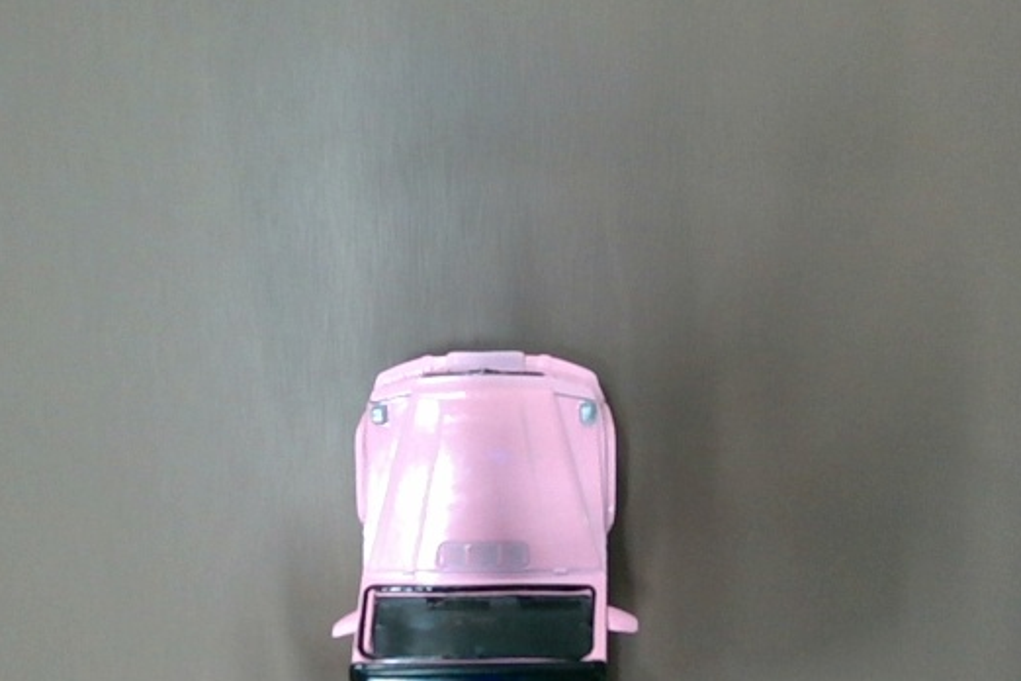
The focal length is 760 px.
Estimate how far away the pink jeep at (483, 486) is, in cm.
13.7
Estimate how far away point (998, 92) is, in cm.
15.8
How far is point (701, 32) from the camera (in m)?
0.155
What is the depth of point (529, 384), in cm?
13.6
